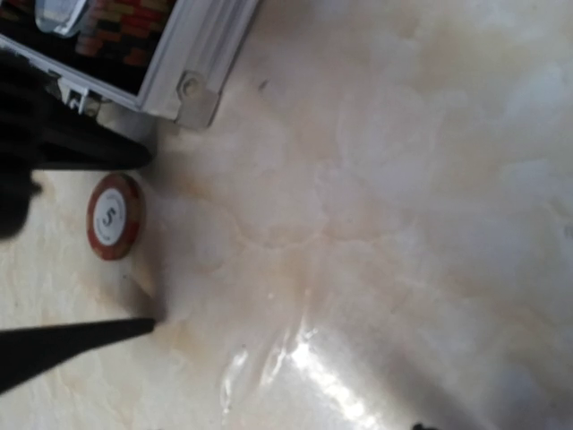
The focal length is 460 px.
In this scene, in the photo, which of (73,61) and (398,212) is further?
(73,61)

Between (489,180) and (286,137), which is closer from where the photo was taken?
(489,180)

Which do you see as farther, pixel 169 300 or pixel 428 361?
pixel 169 300

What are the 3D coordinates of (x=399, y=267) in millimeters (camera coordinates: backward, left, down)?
(-124, -33, 14)

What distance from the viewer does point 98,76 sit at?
0.167m

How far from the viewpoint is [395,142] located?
0.128 meters

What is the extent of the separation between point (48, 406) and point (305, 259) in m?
0.188

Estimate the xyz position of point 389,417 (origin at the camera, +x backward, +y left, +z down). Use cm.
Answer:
(-12.1, -3.0, 5.7)

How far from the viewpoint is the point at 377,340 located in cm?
12.6

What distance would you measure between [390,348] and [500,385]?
3.2 centimetres

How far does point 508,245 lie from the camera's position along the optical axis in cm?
10.8

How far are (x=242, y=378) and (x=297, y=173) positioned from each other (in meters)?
0.072

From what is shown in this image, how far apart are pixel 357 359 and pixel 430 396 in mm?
23

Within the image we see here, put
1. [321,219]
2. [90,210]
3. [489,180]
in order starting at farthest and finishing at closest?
[90,210] > [321,219] > [489,180]

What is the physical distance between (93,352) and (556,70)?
0.216m

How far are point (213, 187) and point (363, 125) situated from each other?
0.205ft

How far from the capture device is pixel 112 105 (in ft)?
0.702

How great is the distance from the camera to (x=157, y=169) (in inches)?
7.41

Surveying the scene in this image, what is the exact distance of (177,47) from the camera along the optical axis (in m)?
0.146

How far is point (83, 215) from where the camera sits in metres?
0.219

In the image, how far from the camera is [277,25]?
15.8 cm

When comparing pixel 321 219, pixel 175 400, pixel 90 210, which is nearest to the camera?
pixel 321 219

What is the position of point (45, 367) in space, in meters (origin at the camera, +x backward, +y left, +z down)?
(-0.131, 0.075, 0.048)
